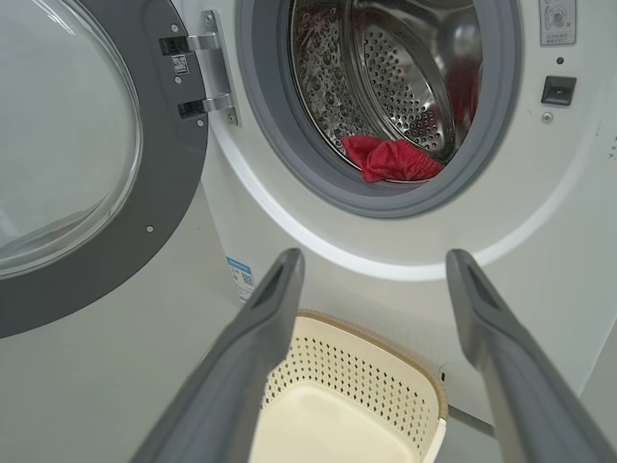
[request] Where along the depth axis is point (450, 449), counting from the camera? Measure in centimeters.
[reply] Maybe 46.0 cm.
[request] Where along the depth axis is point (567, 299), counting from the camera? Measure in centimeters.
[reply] Maybe 30.2 cm.
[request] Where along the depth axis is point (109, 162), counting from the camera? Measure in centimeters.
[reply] Maybe 39.8 cm.
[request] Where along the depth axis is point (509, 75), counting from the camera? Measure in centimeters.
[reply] Maybe 26.0 cm.
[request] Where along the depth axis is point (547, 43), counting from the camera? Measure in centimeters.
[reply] Maybe 23.6 cm.
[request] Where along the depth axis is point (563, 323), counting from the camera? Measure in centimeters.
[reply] Maybe 31.5 cm.
